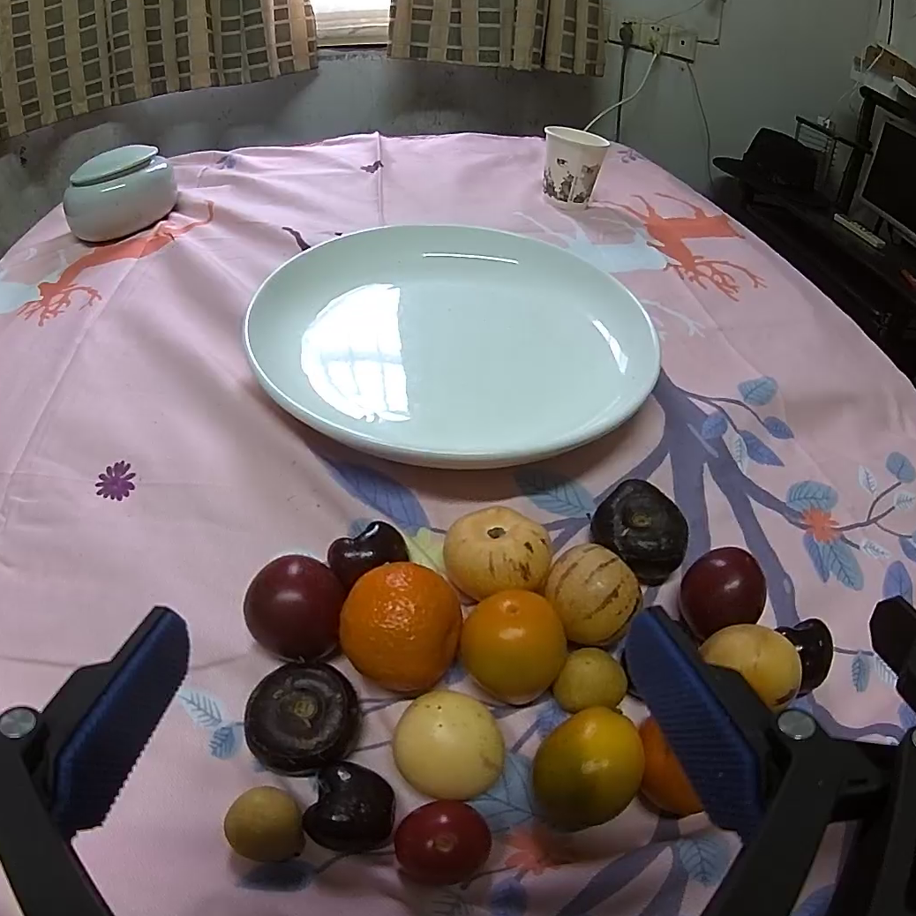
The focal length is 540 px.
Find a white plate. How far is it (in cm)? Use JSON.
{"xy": [461, 347], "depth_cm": 33.9}
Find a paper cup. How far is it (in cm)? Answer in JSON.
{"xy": [574, 152], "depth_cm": 47.9}
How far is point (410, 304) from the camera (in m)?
0.372
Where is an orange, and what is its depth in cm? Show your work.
Location: (402, 613)
Endpoints: (348, 593), (455, 655)
Size in the image = √((455 - 348)² + (655 - 593)²) = 124 px
True size ≈ 4.4 cm
Depth = focal length × true size / size in the image = 540 × 4.4 / 124 = 19.2 cm
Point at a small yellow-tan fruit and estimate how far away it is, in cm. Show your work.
Location: (495, 550)
Endpoints: (444, 560), (548, 542)
Size in the image = √((548 - 444)² + (560 - 542)²) = 106 px
True size ≈ 4.2 cm
Depth = focal length × true size / size in the image = 540 × 4.2 / 106 = 21.4 cm
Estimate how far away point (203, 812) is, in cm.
15.6
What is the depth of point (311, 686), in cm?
17.9
